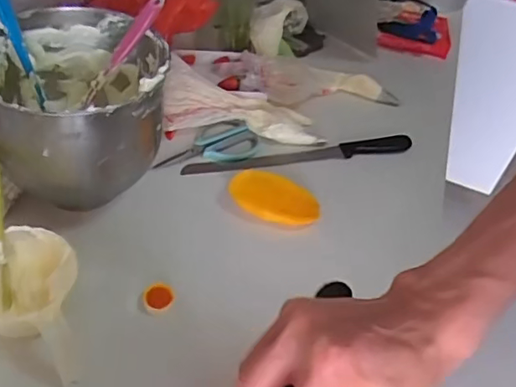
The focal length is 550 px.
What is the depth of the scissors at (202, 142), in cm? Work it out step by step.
Edges: (153, 165), (255, 153)
Physical size across the view ~ 15.8 cm
Size in pixels = sqrt((255 - 153)**2 + (165 - 153)**2) = 103 px
Distance = focal length * physical size / size in pixels = 550 * 15.8 / 103 = 84.4 cm
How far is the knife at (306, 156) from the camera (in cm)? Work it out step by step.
Edges: (181, 173), (412, 141)
Physical size across the view ~ 36.2 cm
Size in pixels = sqrt((412 - 181)**2 + (173 - 141)**2) = 233 px
Distance = focal length * physical size / size in pixels = 550 * 36.2 / 233 = 85.5 cm
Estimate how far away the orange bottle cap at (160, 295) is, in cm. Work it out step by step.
Edges: (142, 297), (174, 297)
Physical size across the view ~ 3.7 cm
Size in pixels = 174 - 142 = 32 px
Distance = focal length * physical size / size in pixels = 550 * 3.7 / 32 = 63.6 cm
